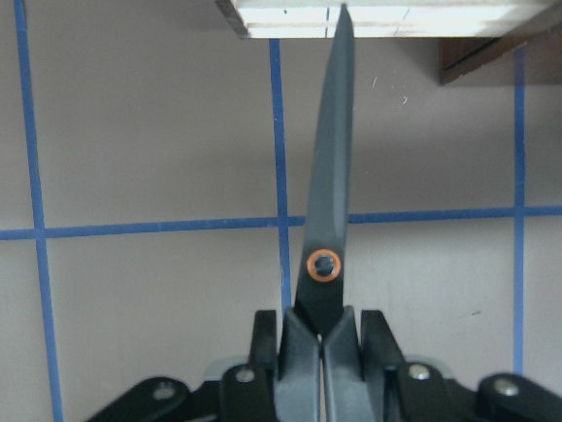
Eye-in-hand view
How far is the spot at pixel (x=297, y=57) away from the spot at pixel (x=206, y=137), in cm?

11.9 cm

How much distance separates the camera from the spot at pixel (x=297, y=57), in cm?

43.8 cm

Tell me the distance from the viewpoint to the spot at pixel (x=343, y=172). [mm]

154 mm

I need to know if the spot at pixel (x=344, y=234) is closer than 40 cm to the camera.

yes

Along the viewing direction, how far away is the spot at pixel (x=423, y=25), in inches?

12.0 in

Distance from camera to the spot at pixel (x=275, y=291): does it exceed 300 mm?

yes

